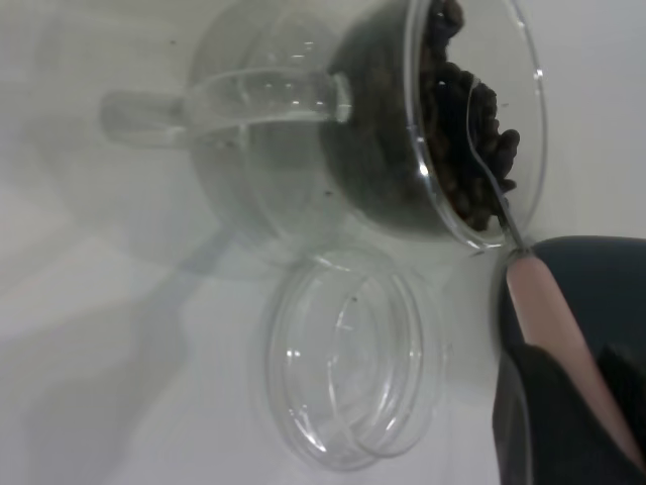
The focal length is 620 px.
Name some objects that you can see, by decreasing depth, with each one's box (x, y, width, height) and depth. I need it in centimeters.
1. clear glass lid: [267, 249, 179, 222]; 25.8 cm
2. clear glass teapot: [101, 0, 445, 255]; 16.4 cm

